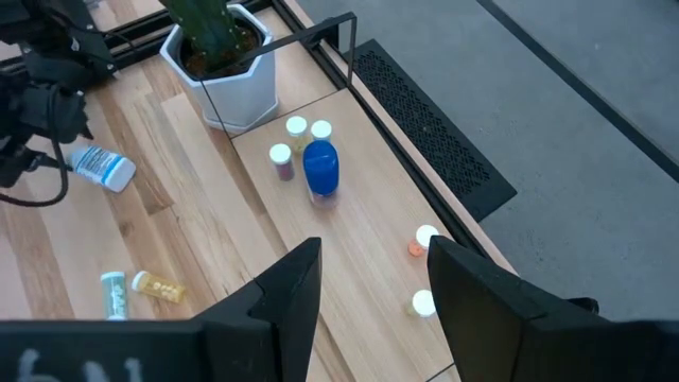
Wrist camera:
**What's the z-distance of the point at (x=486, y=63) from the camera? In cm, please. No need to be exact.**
Seen from the camera, the point at (x=486, y=63) lies at a depth of 174 centimeters.

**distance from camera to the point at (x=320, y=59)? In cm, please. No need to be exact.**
In this image, the depth of the point at (x=320, y=59) is roughly 61 centimeters.

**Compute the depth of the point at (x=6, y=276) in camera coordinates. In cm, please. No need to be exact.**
The picture puts the point at (x=6, y=276) at a depth of 46 centimeters.

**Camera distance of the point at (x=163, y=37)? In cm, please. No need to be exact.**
The estimated depth of the point at (x=163, y=37) from the camera is 63 centimeters.

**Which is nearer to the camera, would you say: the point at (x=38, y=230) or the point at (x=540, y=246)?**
Of the two, the point at (x=38, y=230) and the point at (x=540, y=246), the one nearest the camera is the point at (x=38, y=230).

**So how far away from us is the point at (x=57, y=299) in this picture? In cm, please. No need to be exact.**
The picture puts the point at (x=57, y=299) at a depth of 46 centimeters.

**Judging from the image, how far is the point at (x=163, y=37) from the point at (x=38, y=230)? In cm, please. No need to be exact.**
As the crow flies, the point at (x=163, y=37) to the point at (x=38, y=230) is 38 centimeters.

